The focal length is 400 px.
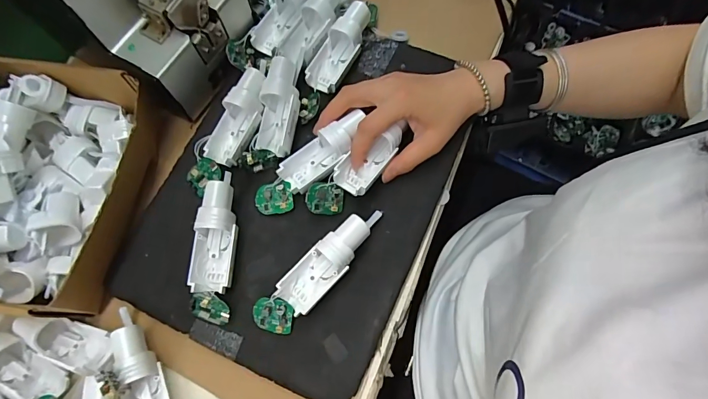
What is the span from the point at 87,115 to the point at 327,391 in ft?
1.138

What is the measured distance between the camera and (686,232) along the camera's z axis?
205mm

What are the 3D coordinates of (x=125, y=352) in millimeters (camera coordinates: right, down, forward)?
(-179, 119, 313)

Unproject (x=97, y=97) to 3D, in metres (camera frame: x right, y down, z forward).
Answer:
(-0.255, -0.101, 0.397)

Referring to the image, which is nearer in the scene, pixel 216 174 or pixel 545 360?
pixel 545 360

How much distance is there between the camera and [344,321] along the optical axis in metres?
0.339

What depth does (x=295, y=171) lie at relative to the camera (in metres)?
0.374

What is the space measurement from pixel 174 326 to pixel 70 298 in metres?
0.087

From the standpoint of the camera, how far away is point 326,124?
35.9cm

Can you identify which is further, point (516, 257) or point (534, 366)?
point (516, 257)

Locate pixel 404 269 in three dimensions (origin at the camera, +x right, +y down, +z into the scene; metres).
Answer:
(0.045, 0.062, 0.352)

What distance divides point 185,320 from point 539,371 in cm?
27.7

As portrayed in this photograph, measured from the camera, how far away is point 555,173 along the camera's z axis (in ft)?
2.470

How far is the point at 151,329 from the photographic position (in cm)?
35.0

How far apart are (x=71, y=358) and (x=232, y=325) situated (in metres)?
0.132

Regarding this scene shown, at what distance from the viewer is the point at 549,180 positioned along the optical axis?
2.484 ft

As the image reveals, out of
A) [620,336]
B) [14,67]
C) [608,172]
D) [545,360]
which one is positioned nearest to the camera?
[620,336]

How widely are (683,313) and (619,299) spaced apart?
1.09 inches

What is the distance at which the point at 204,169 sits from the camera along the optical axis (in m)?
0.376

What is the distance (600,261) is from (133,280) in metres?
0.363

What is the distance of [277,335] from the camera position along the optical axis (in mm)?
336

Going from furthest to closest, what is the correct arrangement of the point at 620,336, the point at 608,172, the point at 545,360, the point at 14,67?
the point at 14,67, the point at 608,172, the point at 545,360, the point at 620,336

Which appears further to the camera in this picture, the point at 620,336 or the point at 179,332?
the point at 179,332
